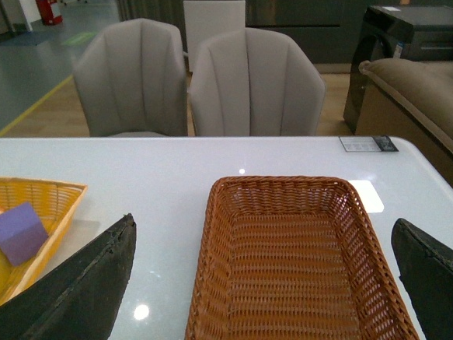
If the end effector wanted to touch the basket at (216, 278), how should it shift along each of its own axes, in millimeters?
It needs 39 mm left, 276 mm down and 199 mm forward.
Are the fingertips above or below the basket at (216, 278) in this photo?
The fingertips appear above the basket at (216, 278) in the photo.
